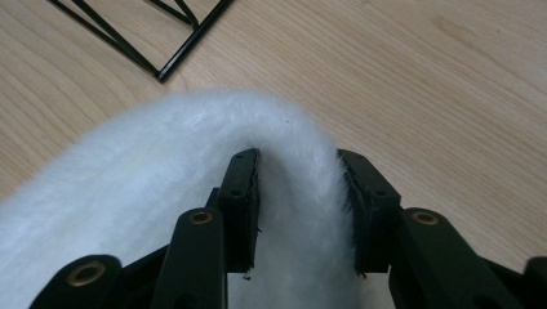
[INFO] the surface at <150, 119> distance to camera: 5.5 inches
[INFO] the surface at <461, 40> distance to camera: 5.3 inches
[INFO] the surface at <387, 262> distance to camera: 3.0 inches
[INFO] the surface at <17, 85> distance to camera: 6.1 inches
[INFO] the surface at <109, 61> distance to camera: 6.0 inches
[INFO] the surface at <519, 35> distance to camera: 5.2 inches
